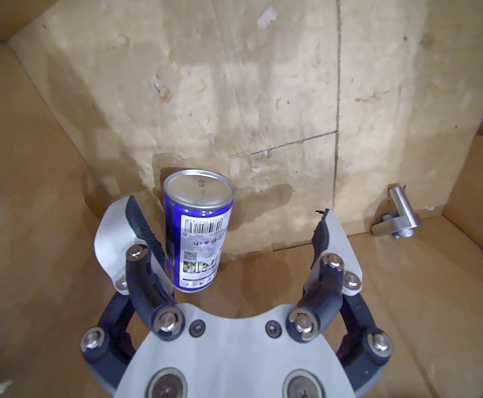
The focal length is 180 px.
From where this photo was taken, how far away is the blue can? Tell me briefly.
It's roughly 10.8 centimeters from the lens.

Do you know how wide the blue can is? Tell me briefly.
Close to 4.0 centimeters.

